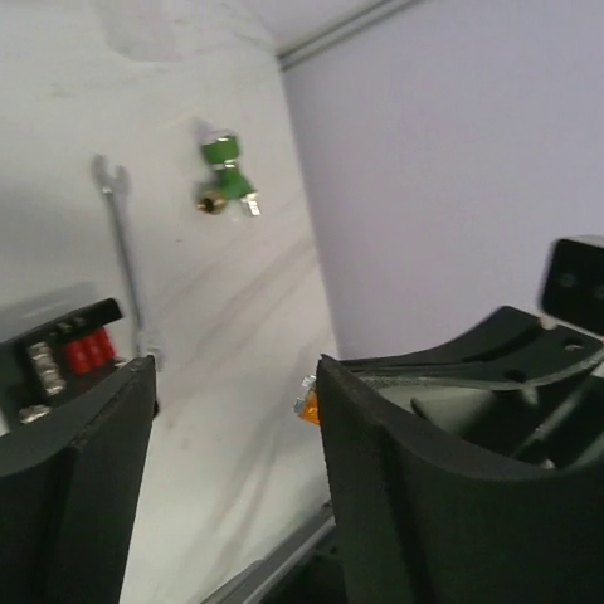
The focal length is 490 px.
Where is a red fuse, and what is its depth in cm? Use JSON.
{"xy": [74, 351], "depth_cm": 28.2}
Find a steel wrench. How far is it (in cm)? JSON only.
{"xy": [113, 188], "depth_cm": 38.8}
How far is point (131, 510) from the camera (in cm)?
12.3
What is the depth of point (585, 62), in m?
0.64
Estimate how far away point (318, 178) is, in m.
0.80
